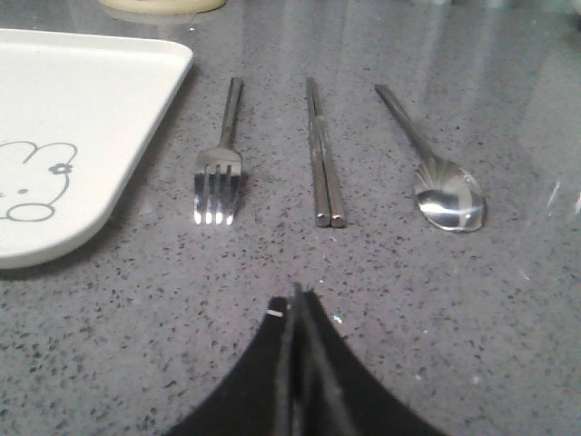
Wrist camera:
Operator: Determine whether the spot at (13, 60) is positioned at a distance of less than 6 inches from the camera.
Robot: No
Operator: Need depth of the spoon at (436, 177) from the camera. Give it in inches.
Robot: Its depth is about 10 inches.
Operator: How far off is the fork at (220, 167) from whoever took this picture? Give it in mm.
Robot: I'd say 227 millimetres.
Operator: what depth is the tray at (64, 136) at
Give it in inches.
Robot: The camera is 10 inches from the tray at (64, 136).
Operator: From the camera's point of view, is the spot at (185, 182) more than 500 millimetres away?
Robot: No
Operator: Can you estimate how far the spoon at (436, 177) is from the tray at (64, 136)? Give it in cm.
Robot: Looks like 22 centimetres.
